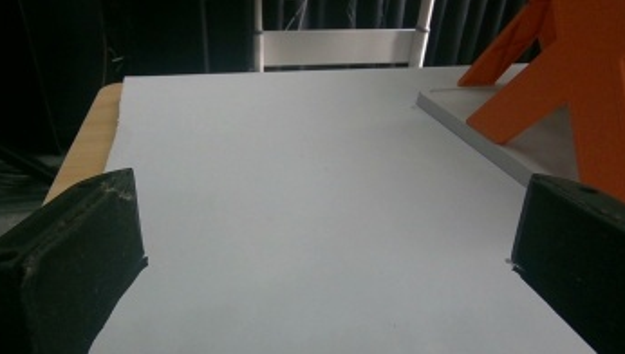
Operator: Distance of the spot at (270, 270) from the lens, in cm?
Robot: 17.9
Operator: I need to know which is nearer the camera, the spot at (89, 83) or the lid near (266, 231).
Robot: Lid not visible
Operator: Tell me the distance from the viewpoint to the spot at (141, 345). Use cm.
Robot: 14.2
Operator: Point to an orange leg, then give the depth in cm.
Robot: (595, 73), 20.0 centimeters
